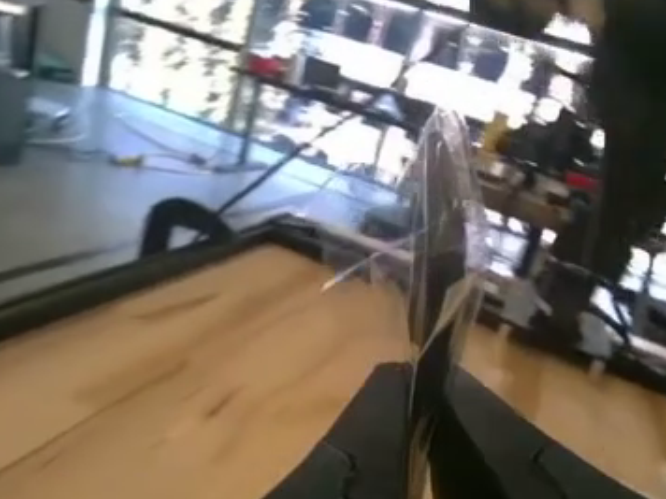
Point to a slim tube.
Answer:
(434, 219)

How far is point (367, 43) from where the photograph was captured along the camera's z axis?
424.4 cm

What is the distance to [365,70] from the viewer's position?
4.273 meters

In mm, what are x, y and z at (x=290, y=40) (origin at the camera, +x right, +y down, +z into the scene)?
(-289, -1478, 4384)

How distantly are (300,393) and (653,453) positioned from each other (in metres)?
0.313

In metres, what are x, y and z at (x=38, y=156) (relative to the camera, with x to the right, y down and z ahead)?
(-1.822, -0.577, 3.891)

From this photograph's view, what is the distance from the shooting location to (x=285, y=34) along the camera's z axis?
172.77 inches

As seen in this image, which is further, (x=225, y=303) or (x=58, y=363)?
(x=225, y=303)

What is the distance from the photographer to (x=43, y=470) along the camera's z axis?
12.43 inches

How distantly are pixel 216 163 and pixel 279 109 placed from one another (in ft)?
2.002

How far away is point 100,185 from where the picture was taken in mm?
3682

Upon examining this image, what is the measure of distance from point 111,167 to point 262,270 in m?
3.775

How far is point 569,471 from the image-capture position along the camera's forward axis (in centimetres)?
6.4

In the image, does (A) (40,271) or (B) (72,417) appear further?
(A) (40,271)

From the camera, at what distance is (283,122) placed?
14.819 ft

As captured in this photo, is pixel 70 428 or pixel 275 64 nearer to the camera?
pixel 70 428

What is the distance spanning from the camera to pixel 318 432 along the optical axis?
408 millimetres

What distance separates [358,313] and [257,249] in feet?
0.555
